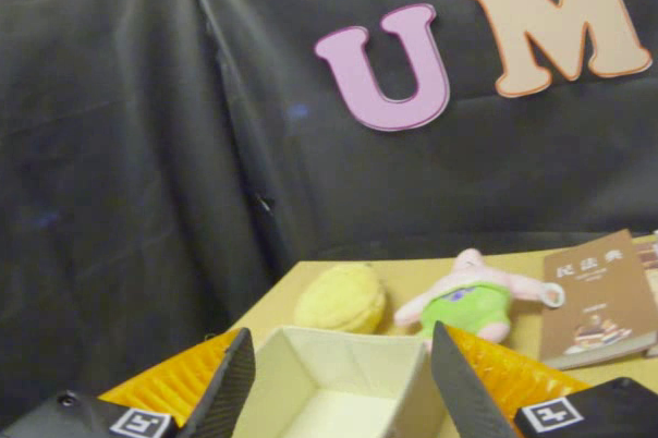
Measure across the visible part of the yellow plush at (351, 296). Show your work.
Physical size ≈ 14.4 cm
Opposite edges: (302, 292), (388, 300)
Size in the image = sqrt((388 - 302)^2 + (300 - 292)^2) = 86 px
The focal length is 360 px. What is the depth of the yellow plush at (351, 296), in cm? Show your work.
Depth = focal length * physical size / size in the image = 360 * 14.4 / 86 = 60.3 cm
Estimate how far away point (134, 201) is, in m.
0.739
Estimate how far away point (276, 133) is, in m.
0.984
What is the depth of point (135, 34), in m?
0.757
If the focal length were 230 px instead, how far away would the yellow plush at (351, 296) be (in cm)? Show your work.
Depth = focal length * physical size / size in the image = 230 * 14.4 / 86 = 38.5 cm
